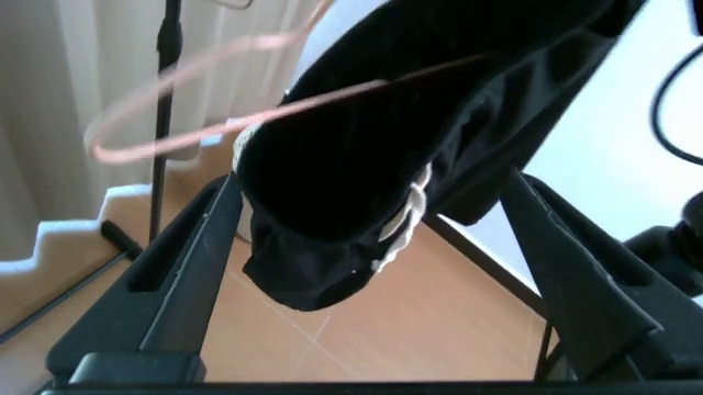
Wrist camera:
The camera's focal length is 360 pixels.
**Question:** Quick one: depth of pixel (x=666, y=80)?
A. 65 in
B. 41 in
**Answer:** B.

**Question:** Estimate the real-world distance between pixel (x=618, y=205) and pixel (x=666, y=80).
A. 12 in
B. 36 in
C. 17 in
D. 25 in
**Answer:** C.

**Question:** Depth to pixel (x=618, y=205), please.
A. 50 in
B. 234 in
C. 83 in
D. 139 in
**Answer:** A.

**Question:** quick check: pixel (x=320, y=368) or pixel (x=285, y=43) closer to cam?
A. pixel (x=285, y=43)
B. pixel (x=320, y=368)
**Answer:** B.

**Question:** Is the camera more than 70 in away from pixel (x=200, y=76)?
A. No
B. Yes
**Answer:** A.

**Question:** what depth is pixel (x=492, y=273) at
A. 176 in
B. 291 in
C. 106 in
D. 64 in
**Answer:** D.

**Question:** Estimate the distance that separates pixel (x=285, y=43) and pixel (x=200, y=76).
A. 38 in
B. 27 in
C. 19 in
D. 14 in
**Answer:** C.

